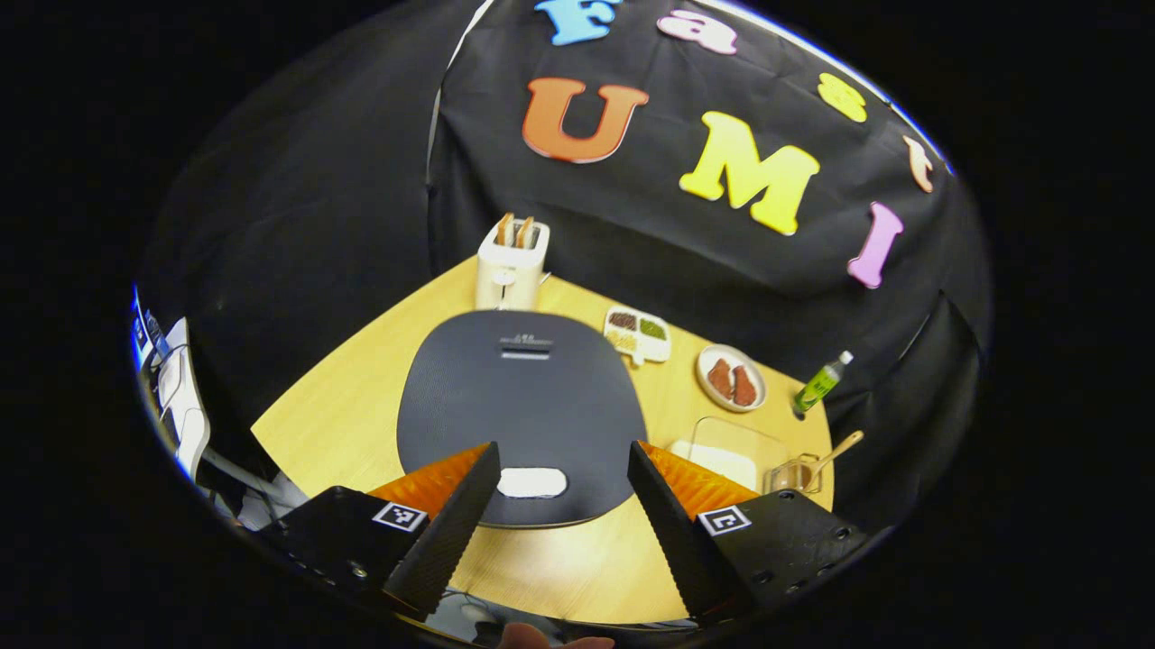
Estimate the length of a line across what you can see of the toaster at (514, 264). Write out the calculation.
True span ≈ 11.8 cm
Opposite edges: (479, 263), (543, 266)
Span in pixels = √((543 − 479)² + (266 − 263)²) = 64 px
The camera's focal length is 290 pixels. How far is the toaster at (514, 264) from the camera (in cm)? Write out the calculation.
Depth = focal length × true span / span in pixels = 290 × 11.8 / 64 = 53.5 cm
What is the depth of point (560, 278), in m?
0.876
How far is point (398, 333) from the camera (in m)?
0.474
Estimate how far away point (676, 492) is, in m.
0.092
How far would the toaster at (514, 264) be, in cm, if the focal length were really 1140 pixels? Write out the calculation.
Depth = focal length × true span / span in pixels = 1140 × 11.8 / 64 = 210.2 cm
